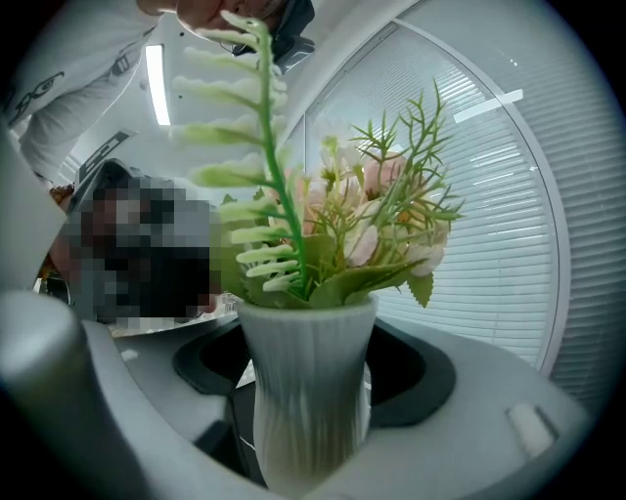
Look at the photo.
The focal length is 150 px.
I'd like to know which is nearer the camera: the point at column 293, row 147 or the point at column 391, row 125.
The point at column 391, row 125

What is the distance between the camera and the point at column 416, row 305? In centimeters, please. Round it. Write numbers in words.
Forty centimetres

How far is the point at column 293, row 147 located from the point at column 391, row 125? In centimeters, please. Round it. Write numbers in words.
Ninety-seven centimetres

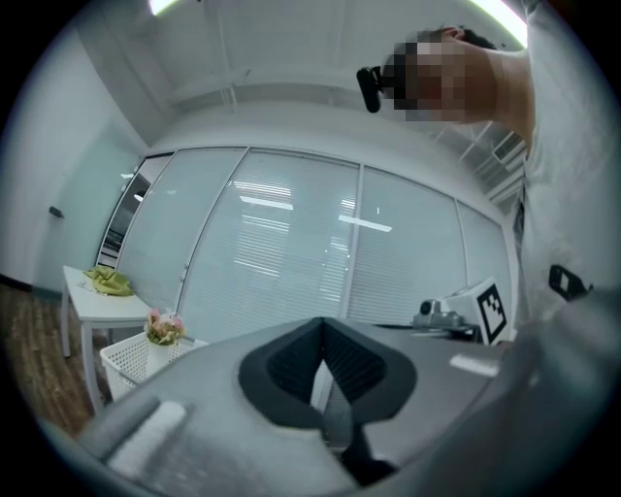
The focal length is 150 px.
I'd like to know which is nearer the camera: the point at column 216, row 316 or the point at column 229, row 160.
The point at column 216, row 316

What is the distance between the camera and the point at column 196, row 251? In centimeters, please. Round it. Write numbers in words.
Ninety-one centimetres

How far is the point at column 325, row 245 located from the point at column 196, row 251? In centimeters, please. Round it. Write numbers in words.
Ninety-five centimetres

